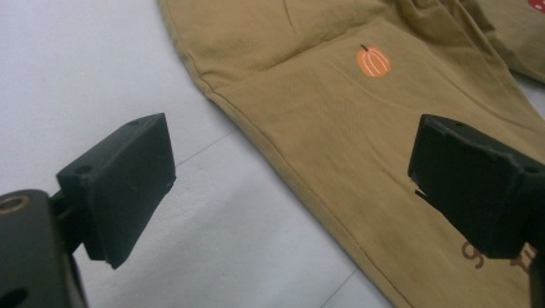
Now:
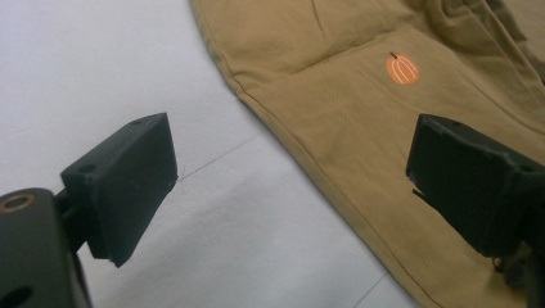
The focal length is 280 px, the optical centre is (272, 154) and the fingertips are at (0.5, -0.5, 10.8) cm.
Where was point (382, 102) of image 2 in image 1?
[352, 95]
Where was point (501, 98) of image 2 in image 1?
[471, 87]
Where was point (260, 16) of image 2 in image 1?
[229, 13]
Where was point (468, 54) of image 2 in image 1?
[439, 45]
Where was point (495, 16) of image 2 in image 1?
[463, 6]
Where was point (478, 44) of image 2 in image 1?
[448, 34]
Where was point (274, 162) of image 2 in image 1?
[242, 161]
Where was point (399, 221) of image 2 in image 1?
[368, 216]
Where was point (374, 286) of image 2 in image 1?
[343, 284]
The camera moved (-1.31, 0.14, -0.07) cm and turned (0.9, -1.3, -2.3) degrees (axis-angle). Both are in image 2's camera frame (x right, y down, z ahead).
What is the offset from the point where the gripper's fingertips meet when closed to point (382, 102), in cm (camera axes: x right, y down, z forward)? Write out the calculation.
In image 1: (352, 95)
Lens distortion: small
With the camera's turn undone = (352, 95) rotated by (-0.9, 1.3, 2.3) degrees = (361, 103)
Parallax in x = 361 - 382 = -21 px
Pixels from centre = 361 - 272 = 89 px
Depth = (focal length × move right - pixels from centre × move ahead) / parallax = (280 × (-1.31) - 89 × (-0.07)) / (-21) = (-366.8 - (-6.23)) / (-21) = -360.57 / (-21) = 17.2 cm
Right of the camera = (x - centre x) × depth / focal length = (382 - 272) × 17.2 / 280 = 6.8 cm
Down from the camera = (y - centre y) × depth / focal length = (102 - 154) × 17.2 / 280 = -3.2 cm
From the fingertips = (right, down, depth) - fingertips = (6.8, -3.2, 17.2) - (0.5, -0.5, 10.8) = (6.3, -2.7, 6.4) cm
If I closed now, would that point be between the fingertips? no
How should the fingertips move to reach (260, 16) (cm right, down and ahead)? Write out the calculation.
In image 1: (229, 13)
Lens distortion: small
With the camera's turn undone = (229, 13) rotated by (-0.9, 1.3, 2.3) degrees = (241, 17)
Parallax in x = 241 - 260 = -19 px
Pixels from centre = 241 - 272 = -31 px
Depth = (focal length × move right - pixels from centre × move ahead) / parallax = (280 × (-1.31) - (-31) × (-0.07)) / (-19) = (-366.8 - 2.17) / (-19) = -368.97 / (-19) = 19.4 cm
Right of the camera = (x - centre x) × depth / focal length = (260 - 272) × 19.4 / 280 = -0.8 cm
Down from the camera = (y - centre y) × depth / focal length = (16 - 154) × 19.4 / 280 = -9.6 cm
From the fingertips = (right, down, depth) - fingertips = (-0.8, -9.6, 19.4) - (0.5, -0.5, 10.8) = (-1.3, -9.1, 8.6) cm
If I closed now, would that point be between the fingertips? no
